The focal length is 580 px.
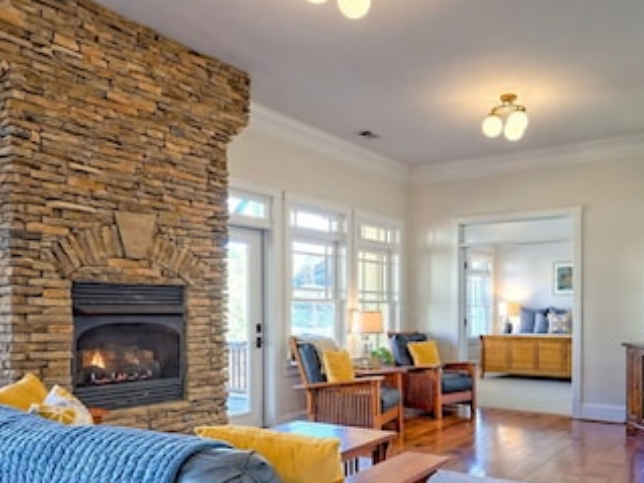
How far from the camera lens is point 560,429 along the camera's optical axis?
207 inches

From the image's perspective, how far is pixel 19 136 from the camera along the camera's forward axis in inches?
137

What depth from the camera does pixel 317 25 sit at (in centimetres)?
393

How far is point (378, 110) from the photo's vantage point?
540 centimetres

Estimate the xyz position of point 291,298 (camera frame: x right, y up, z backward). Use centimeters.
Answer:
(-27, -57, -575)

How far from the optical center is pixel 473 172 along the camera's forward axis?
22.7ft

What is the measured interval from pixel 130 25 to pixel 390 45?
166 centimetres

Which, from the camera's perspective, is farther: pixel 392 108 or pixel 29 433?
pixel 392 108

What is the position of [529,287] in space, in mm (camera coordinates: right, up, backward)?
(3828, -853, -10269)

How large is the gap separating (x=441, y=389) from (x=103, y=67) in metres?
4.04

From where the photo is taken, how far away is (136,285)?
4.05m

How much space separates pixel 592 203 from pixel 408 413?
9.84 ft

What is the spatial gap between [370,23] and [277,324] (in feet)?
9.23

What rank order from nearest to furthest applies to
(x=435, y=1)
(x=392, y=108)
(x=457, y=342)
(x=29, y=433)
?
(x=29, y=433) < (x=435, y=1) < (x=392, y=108) < (x=457, y=342)

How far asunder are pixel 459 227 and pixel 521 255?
4.09 metres

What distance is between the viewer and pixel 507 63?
4293 millimetres

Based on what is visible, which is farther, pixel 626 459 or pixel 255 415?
pixel 255 415

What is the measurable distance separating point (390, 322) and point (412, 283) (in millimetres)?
601

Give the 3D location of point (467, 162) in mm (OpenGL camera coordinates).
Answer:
(1761, 917, -6956)

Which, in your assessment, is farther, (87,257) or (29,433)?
(87,257)

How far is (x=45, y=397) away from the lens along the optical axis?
2550 millimetres

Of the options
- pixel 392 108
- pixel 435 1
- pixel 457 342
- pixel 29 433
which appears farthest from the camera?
pixel 457 342

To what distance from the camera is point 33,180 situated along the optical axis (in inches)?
139
